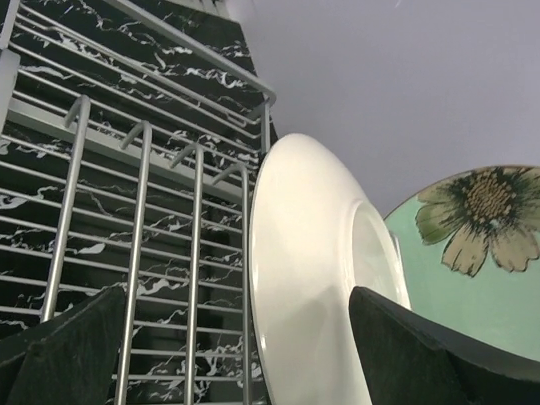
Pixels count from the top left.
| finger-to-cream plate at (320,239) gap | 0.043 metres |
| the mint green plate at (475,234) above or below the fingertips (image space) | above |
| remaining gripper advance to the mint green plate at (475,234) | 0.092 metres |
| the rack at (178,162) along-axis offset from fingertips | 0.307 metres |
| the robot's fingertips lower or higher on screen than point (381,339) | higher |
